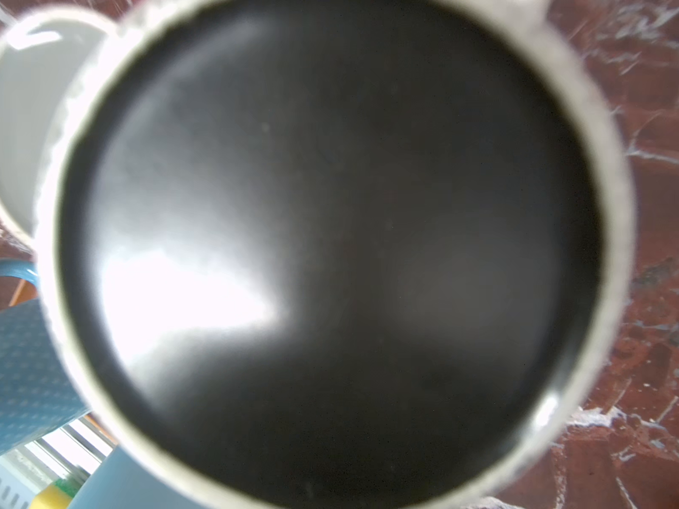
Along the camera's viewing axis, the spot at column 11, row 58 is 8.5 cm out.
Along the camera's viewing axis, the spot at column 326, row 451 is 7.1 cm out.
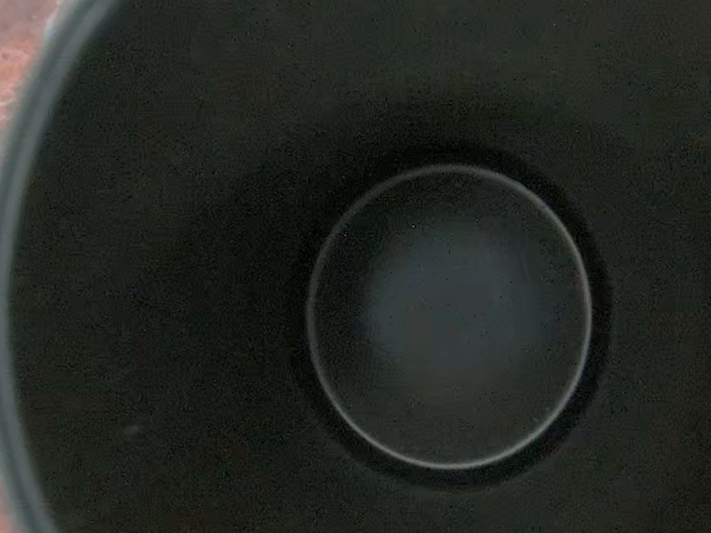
Along the camera's viewing axis, the spot at column 388, row 311 is 13.8 cm out.
Along the camera's viewing axis, the spot at column 394, row 235 is 13.9 cm out.
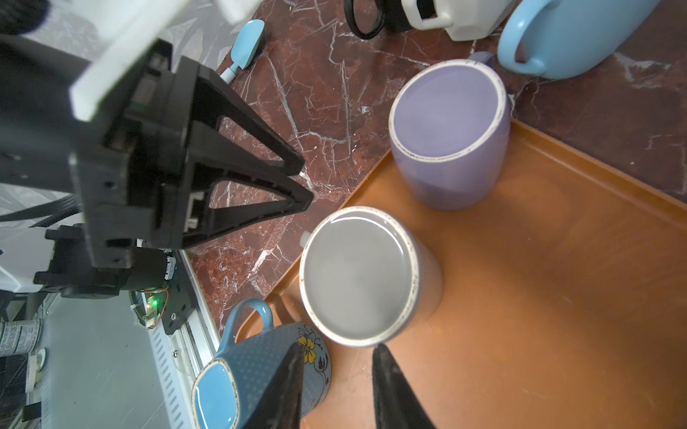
Along the camera's viewing axis, the spot at column 439, row 295 is 20.6 cm out.
Along the camera's viewing axis, the spot at column 287, row 385 is 7.1 cm out.
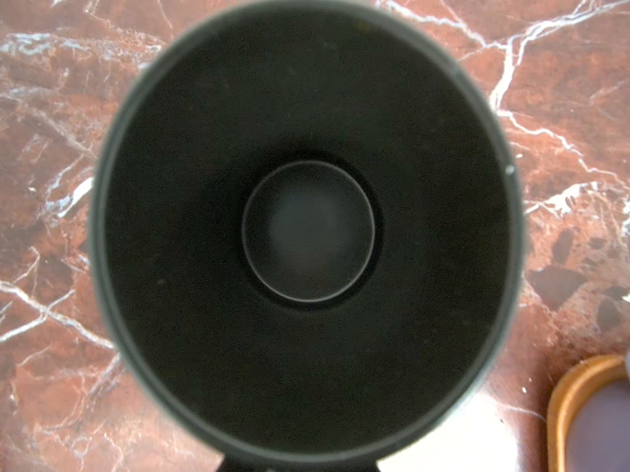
Along the camera's viewing axis, the spot at column 59, row 217 is 15.4 cm out.
Along the camera's viewing axis, the spot at column 608, row 298 is 15.9 cm out.
